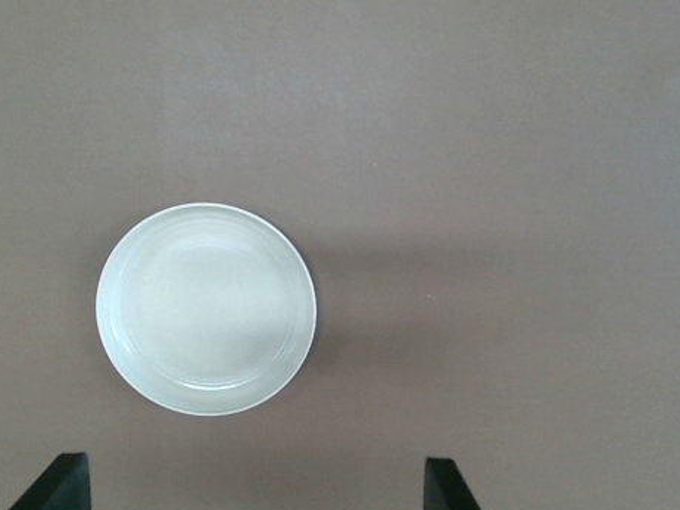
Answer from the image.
the plate at x=205, y=295 depth from viewpoint (centimeters) ... 53.1
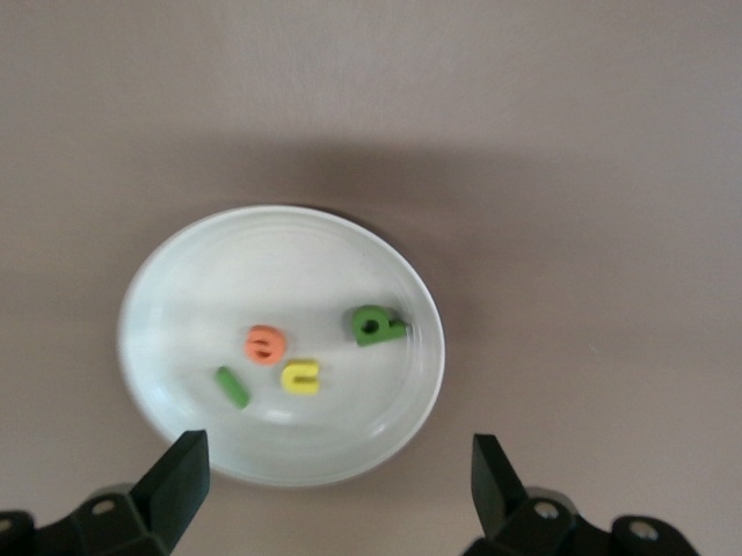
the plate at x=292, y=269 depth from viewpoint (centimeters) ... 28.0
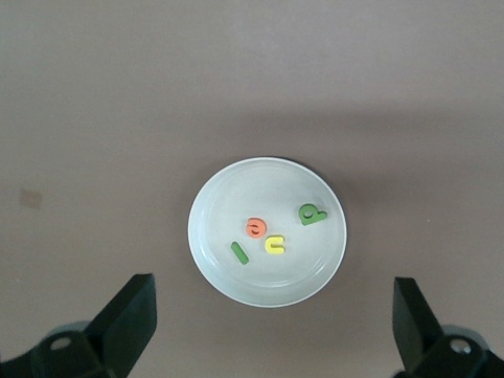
the plate at x=266, y=220 depth from viewpoint (centimeters) ... 52.2
